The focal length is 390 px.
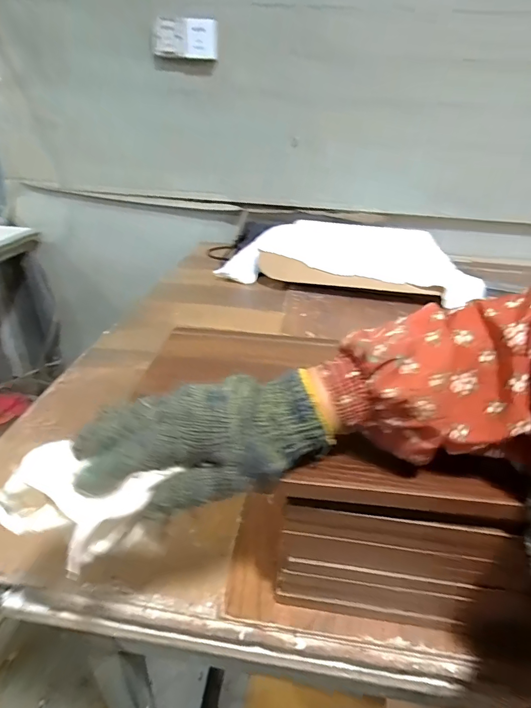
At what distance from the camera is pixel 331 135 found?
46.65 inches

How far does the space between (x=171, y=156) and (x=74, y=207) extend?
14.99 inches

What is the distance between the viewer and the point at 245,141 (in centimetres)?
126.9

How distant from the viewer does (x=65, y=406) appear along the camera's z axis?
0.573 meters

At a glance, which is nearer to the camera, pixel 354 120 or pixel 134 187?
pixel 354 120

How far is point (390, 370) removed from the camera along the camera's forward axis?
0.809 ft

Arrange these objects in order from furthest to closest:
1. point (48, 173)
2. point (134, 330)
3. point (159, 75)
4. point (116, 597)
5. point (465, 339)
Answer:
point (48, 173) → point (159, 75) → point (134, 330) → point (116, 597) → point (465, 339)

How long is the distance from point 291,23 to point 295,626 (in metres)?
1.265

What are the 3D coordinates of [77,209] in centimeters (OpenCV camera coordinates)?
(-65.5, -50.5, 137.7)

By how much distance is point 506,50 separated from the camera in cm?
105.4

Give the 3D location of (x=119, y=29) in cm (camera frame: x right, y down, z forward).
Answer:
(-40.2, -89.3, 108.6)

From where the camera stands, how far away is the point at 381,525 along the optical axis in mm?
285

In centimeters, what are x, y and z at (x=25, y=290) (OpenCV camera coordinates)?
(-91.5, -24.2, 150.1)

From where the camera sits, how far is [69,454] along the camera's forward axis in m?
0.268

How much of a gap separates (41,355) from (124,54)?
1.109 meters

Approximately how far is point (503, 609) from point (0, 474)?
531mm

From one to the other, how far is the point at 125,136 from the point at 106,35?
26.6 cm

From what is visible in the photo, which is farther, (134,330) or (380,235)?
(380,235)

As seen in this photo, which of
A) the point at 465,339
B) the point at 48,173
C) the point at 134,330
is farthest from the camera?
the point at 48,173

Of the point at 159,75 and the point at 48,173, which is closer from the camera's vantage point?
the point at 159,75

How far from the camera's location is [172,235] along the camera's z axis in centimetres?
145.1

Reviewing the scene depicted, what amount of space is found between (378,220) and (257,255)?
19.76 inches

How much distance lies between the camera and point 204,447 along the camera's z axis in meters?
0.239
